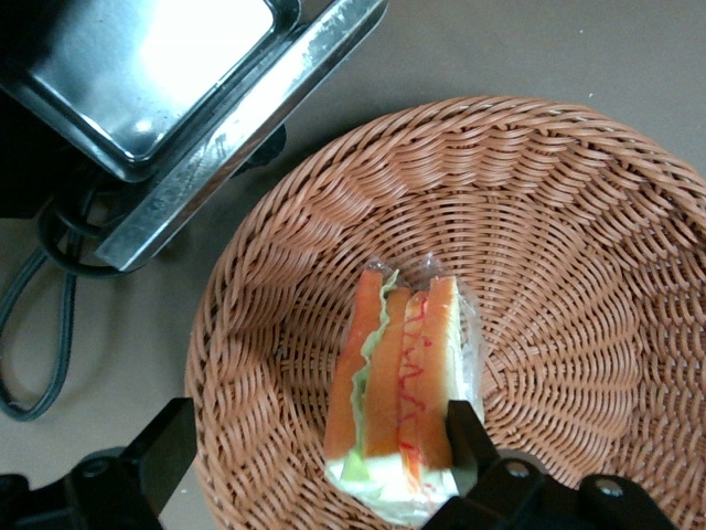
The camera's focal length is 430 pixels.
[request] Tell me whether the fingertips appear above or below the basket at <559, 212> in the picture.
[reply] Below
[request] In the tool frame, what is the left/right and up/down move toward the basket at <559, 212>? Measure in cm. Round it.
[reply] 13 centimetres to the right / 7 centimetres up
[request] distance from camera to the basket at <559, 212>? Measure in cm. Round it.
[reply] Approximately 25 centimetres
